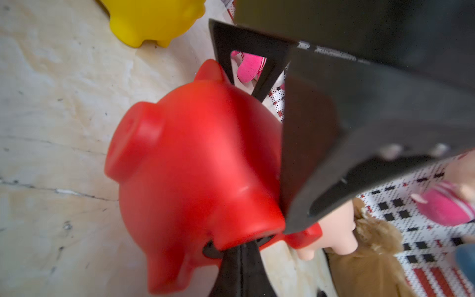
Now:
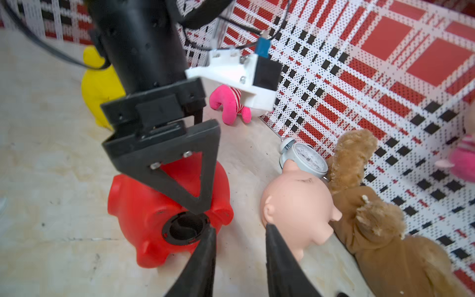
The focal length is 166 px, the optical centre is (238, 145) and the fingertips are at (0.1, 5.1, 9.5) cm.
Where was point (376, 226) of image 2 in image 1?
[378, 243]
